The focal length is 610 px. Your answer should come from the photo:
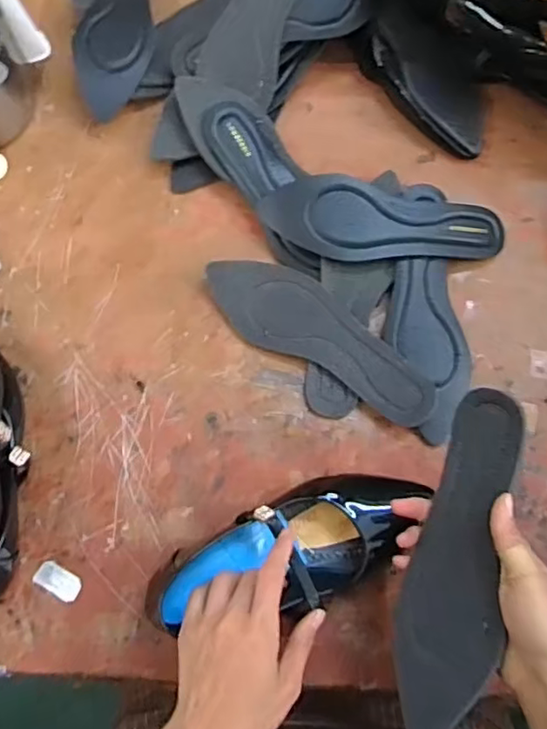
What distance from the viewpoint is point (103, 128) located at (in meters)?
0.62

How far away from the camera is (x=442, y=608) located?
0.44 metres

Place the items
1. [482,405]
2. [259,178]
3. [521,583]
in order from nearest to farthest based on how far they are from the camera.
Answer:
[521,583] < [482,405] < [259,178]

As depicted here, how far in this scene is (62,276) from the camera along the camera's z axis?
59.0 centimetres

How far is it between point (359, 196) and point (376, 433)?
0.720 feet

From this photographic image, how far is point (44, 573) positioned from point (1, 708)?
0.82m

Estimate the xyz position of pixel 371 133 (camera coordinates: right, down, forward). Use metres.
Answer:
(0.101, -0.238, 0.628)

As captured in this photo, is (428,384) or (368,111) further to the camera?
(368,111)

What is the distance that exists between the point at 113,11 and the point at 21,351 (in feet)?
1.17

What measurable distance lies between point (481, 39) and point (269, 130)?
23.8 cm

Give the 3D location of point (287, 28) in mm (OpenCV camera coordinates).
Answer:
(13, -329, 594)

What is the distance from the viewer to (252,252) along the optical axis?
589 millimetres

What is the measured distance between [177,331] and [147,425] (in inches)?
3.59

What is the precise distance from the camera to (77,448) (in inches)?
21.62

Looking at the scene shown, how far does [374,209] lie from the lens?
56.7 centimetres

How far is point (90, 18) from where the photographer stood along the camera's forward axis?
610 millimetres

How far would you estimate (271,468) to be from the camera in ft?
1.79

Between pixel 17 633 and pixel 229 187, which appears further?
pixel 229 187

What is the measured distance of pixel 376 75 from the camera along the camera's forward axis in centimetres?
62.6

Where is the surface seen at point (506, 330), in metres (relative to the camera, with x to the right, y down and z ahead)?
(0.217, -0.032, 0.572)

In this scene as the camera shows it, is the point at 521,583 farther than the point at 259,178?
No

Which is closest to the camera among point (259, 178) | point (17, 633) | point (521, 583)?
point (521, 583)

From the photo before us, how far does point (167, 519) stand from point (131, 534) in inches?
1.29
